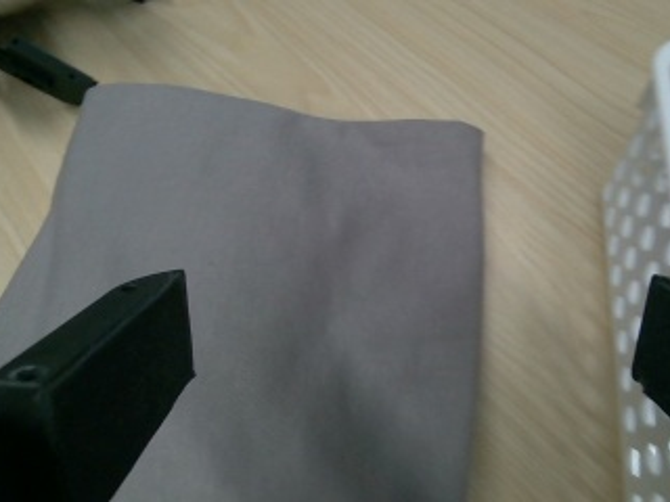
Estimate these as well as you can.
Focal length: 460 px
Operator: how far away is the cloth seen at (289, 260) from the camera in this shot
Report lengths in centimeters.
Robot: 18.0 cm or so.
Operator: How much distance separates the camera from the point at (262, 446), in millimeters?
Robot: The depth is 149 mm.
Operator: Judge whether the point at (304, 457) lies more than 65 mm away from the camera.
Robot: yes
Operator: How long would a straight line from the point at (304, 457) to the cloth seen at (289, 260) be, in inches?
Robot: roughly 2.8 in
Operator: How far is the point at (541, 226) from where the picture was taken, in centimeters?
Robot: I'd estimate 20.8 cm.
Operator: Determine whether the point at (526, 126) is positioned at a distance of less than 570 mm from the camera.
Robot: yes
